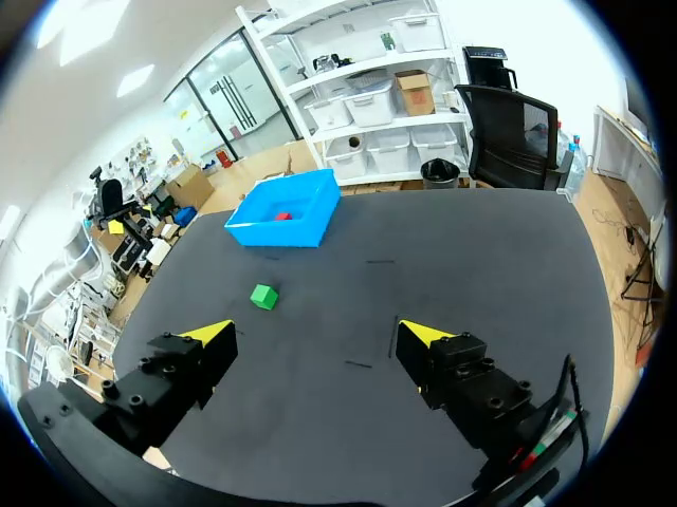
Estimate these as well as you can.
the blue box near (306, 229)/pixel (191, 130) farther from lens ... pixel (191, 130)
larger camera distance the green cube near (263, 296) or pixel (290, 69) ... pixel (290, 69)
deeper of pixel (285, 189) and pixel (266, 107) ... pixel (266, 107)
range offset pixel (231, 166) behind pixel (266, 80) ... 1.0 meters
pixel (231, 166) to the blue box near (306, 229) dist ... 4.0 meters
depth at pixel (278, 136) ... 3.4 meters
